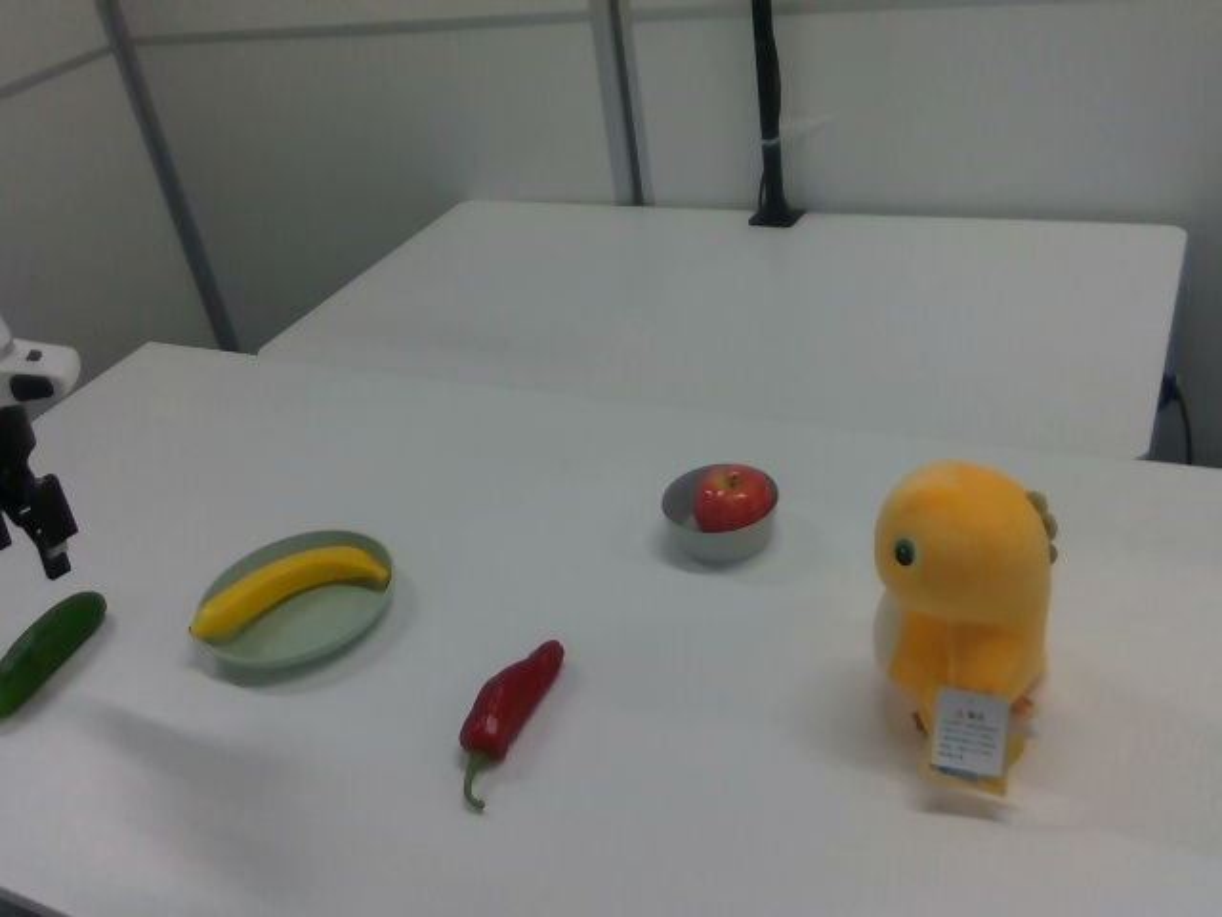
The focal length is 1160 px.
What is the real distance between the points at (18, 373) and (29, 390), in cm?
1.7
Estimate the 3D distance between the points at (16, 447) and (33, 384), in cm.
6.8
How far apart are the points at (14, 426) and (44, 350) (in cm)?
7.1
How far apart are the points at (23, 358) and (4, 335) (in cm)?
2.4
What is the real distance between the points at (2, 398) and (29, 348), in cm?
5.6
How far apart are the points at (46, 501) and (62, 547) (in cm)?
5.8
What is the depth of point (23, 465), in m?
1.017
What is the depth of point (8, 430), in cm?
99.8
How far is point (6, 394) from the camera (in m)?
0.972
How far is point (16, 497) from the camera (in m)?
1.020
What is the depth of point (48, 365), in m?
0.986
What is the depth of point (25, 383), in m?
0.974
